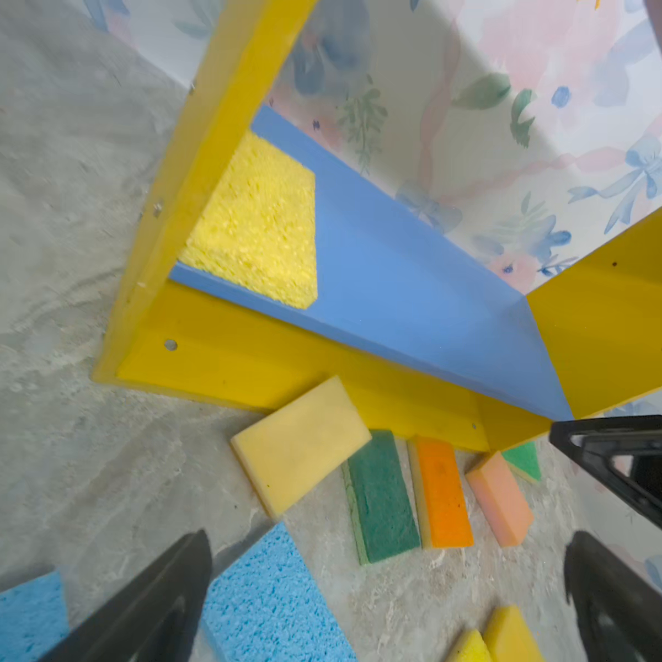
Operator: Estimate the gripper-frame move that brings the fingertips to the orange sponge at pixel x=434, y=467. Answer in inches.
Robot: Go 2.5 in right, 9.6 in down and 10.9 in forward.
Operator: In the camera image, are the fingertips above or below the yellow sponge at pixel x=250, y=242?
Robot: In the camera image, the fingertips are below the yellow sponge at pixel x=250, y=242.
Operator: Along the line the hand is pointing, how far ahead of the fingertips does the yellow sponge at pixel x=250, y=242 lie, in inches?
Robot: 6.0 in forward.
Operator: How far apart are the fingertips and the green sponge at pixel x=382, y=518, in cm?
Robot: Close to 29.1 cm.
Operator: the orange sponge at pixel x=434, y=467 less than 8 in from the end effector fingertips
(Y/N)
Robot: N
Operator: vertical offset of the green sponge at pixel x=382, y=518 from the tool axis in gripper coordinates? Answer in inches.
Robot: The up/down offset of the green sponge at pixel x=382, y=518 from the tool axis, in the gripper frame, is 8.7 in down.
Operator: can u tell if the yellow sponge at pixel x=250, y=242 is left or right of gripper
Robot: Left.
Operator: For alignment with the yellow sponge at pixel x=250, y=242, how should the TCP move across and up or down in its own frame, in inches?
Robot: Move 3.0 in left and 1.6 in up.
